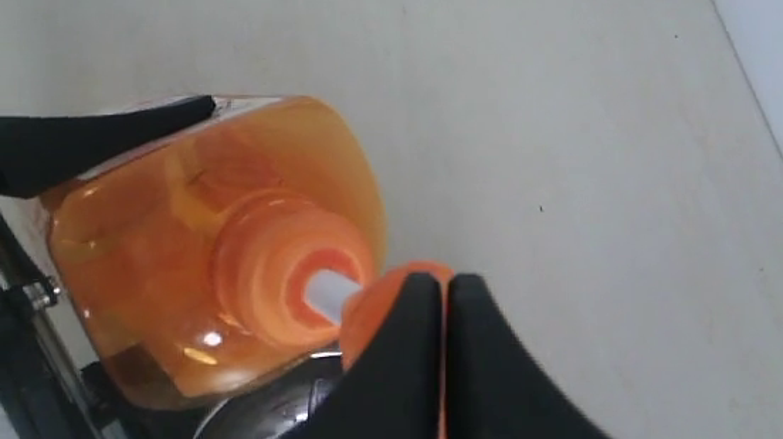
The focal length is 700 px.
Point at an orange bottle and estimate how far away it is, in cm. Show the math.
Position in the image: (187, 251)
Opposite edges: (177, 136), (281, 371)
Size in pixels = sqrt((281 - 177)^2 + (371 - 136)^2) = 257 px
Actual size: about 7.4 cm
Distance from the camera = focal length * actual size / size in pixels = 700 * 7.4 / 257 = 20.2 cm
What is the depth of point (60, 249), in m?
0.195
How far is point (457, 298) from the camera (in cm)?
10.5
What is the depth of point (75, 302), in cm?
19.9
